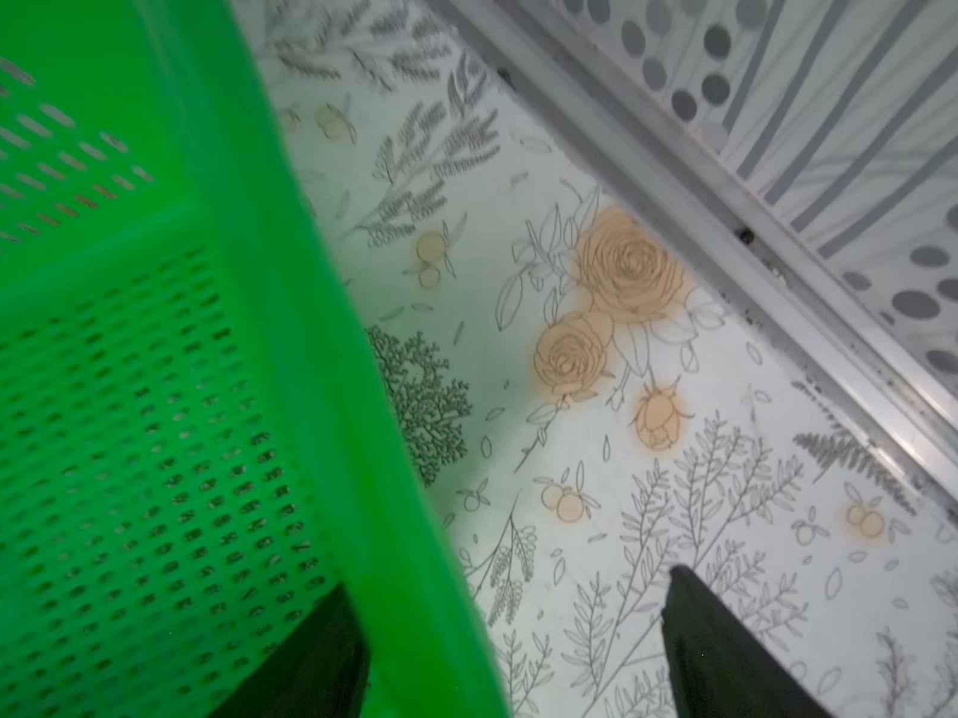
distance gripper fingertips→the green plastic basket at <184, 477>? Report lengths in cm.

approx. 13.3 cm

